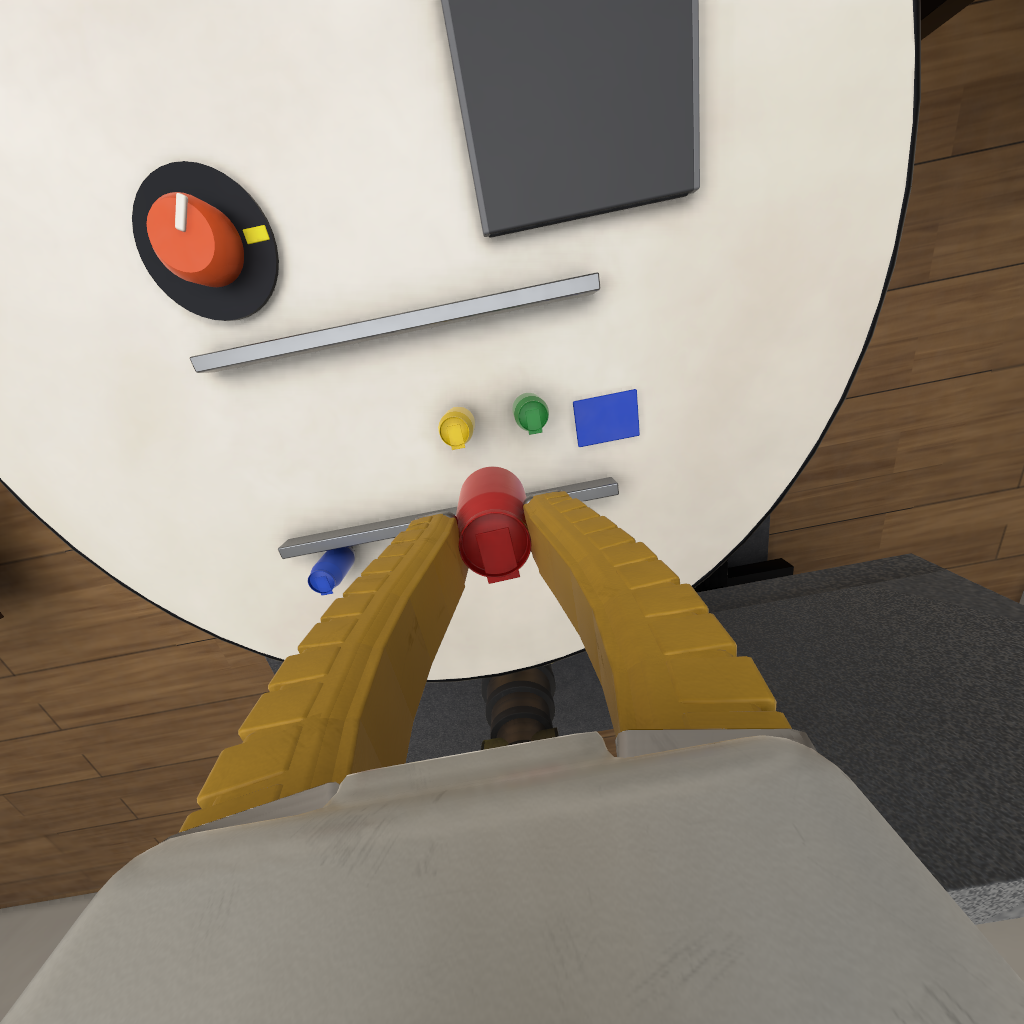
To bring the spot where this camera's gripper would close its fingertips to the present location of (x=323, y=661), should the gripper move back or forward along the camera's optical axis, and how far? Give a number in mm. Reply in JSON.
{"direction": "back", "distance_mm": 82}

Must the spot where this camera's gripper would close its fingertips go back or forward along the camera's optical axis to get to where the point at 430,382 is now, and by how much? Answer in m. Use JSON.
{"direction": "forward", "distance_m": 0.269}

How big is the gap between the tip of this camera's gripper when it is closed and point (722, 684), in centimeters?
11.5

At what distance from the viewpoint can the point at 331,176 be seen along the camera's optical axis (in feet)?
1.20

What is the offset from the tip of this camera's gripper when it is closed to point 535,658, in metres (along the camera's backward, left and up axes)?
(-0.419, -0.043, -0.211)

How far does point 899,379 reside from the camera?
1.17 metres

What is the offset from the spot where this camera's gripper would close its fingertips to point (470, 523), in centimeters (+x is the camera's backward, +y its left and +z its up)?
(1.0, 1.0, 0.6)

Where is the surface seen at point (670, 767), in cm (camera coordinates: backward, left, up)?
(-4.3, -1.7, -2.8)

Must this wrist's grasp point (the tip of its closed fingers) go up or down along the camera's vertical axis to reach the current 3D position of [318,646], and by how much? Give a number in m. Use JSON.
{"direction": "down", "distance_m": 0.022}

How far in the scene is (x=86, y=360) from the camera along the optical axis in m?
0.41

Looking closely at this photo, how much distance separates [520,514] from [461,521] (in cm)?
2.5

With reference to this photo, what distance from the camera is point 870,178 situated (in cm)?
38.6

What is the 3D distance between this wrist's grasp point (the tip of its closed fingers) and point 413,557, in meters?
0.05

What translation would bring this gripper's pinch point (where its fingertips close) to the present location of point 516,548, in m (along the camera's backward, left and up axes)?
(0.005, -0.009, -0.005)

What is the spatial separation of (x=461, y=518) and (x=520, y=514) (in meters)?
0.03

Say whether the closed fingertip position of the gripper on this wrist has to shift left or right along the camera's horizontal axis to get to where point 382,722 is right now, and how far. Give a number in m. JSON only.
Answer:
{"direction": "left", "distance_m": 0.020}

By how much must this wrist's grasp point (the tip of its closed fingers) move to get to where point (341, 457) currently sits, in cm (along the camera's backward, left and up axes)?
(-29.6, 19.6, 7.5)

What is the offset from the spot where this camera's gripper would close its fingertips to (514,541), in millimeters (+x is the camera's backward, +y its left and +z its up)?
(6, -8, -2)

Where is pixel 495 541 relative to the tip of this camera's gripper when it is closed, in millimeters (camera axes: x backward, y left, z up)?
(8, 0, -2)

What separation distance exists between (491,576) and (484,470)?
2.45 inches
